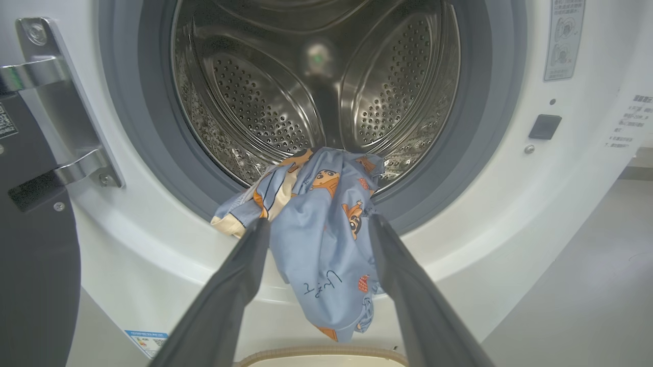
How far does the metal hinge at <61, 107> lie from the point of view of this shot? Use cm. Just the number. 19.7
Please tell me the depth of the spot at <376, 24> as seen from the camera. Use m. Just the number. 0.481
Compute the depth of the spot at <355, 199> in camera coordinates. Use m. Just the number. 0.305
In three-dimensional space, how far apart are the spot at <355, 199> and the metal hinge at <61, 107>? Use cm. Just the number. 28.9
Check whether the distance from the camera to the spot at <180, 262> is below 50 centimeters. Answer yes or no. yes
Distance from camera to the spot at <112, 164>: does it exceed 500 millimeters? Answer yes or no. no
